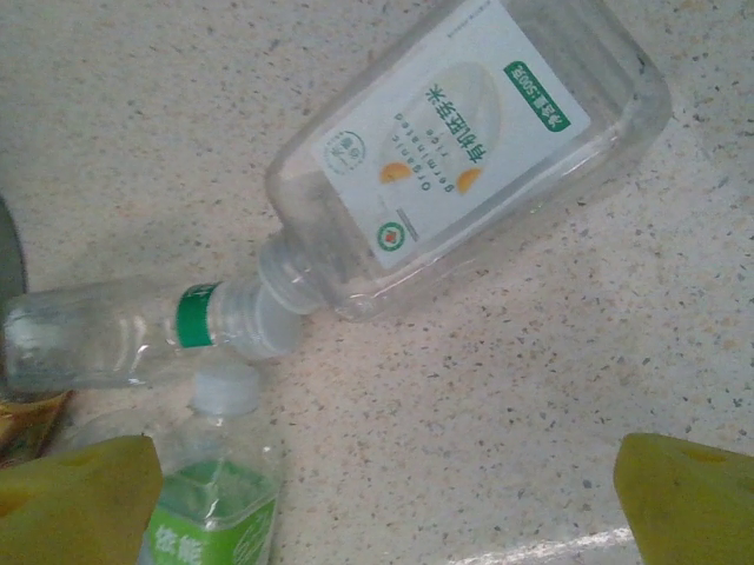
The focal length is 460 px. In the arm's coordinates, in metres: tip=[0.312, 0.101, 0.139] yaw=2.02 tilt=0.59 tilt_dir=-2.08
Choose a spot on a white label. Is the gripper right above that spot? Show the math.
White label: at (475, 108)
Spot straight below the gripper: (486, 364)
Offset right in the picture ≈ 0.006 m, ignoring height (the point only appears left of the landing spot because of the viewpoint)
Offset up in the picture ≈ 0.098 m
Picture right, in the arm's axes = (cos(yaw), sin(yaw)) = (cos(2.02), sin(2.02)) = (-0.434, 0.901)
Picture up, in the arm's axes = (-sin(yaw), cos(yaw)) = (-0.901, -0.434)
Move = offset right · picture right + offset up · picture up = 0.006 · (-0.434, 0.901) + 0.098 · (-0.901, -0.434) = (-0.091, -0.037) m
New position = tip + move = (0.312, 0.101) + (-0.091, -0.037) = (0.221, 0.064) m
Length of the move = √((-0.091)² + (-0.037)²) = 0.098 m
Lined up (within 0.02 m)? 0.098 ≥ 0.02, so no
